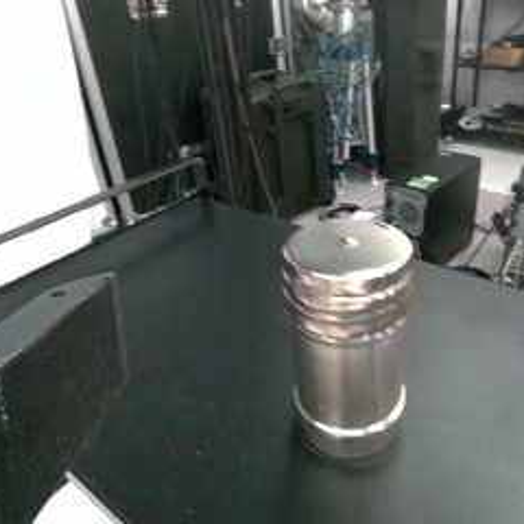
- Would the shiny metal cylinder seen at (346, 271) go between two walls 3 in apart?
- yes
